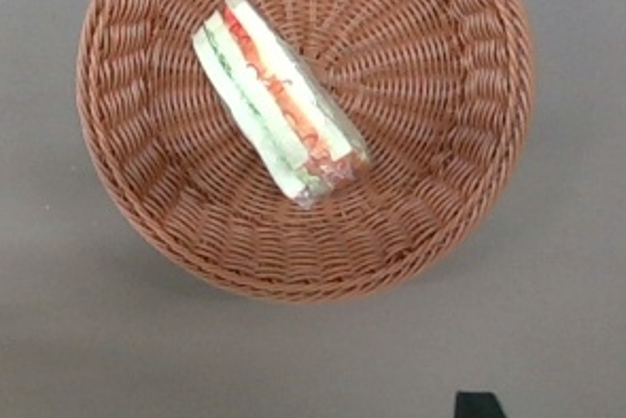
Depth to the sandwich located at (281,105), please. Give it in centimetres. Maybe 48.9 cm.
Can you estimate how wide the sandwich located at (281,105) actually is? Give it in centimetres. 5.2 cm or so.
